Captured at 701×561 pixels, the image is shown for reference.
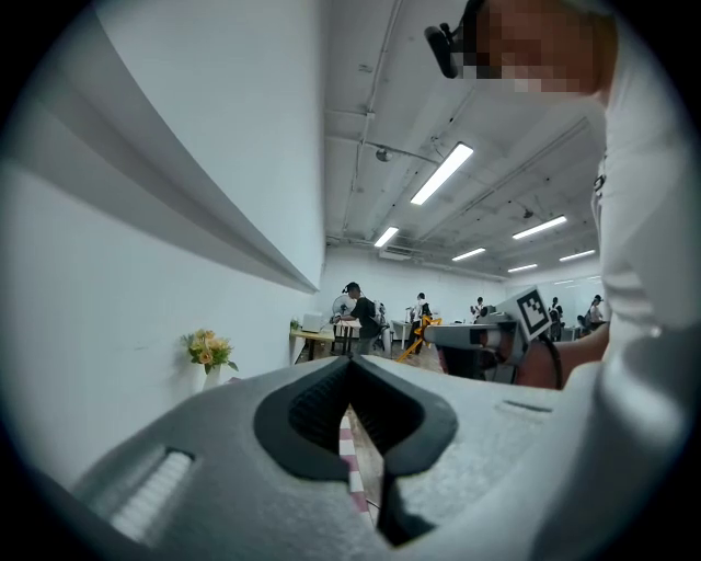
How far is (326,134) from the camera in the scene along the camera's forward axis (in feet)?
5.064

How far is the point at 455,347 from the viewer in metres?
0.189

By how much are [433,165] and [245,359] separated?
318.8 cm

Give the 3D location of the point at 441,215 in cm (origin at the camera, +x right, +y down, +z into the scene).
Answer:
(209.9, -148.5, 341.0)

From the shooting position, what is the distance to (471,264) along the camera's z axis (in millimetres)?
5121

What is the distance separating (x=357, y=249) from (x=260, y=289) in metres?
4.234

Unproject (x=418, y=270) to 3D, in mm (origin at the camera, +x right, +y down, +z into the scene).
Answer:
(2230, -305, 5208)

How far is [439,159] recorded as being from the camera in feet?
5.810

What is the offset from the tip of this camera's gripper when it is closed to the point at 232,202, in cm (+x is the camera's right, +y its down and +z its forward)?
(-35.9, -28.3, 29.3)

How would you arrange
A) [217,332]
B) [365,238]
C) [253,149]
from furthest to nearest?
[365,238] > [217,332] > [253,149]

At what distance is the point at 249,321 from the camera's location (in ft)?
3.006

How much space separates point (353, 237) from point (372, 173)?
247.0 centimetres

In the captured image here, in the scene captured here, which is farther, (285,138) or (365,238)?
(365,238)

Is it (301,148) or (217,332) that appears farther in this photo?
(301,148)

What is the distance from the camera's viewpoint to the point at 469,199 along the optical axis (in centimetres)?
272.7

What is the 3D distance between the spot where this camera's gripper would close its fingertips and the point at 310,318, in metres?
2.259

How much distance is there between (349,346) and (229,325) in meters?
3.326

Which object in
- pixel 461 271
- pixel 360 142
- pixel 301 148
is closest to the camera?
pixel 301 148

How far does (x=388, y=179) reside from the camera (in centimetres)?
251.0

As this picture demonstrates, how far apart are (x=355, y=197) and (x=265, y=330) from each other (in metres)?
2.889

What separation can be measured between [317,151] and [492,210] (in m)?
4.014

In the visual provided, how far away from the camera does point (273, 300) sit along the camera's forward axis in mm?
1341

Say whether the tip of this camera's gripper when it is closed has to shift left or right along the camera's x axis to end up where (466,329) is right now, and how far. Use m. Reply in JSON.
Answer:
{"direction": "right", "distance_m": 0.141}

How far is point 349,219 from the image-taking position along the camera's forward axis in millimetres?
3940

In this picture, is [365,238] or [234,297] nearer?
[234,297]

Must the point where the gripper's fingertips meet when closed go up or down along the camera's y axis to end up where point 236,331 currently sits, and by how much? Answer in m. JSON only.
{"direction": "down", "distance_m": 0.227}

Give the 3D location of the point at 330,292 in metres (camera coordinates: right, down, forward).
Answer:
(-0.624, 0.379, 4.880)
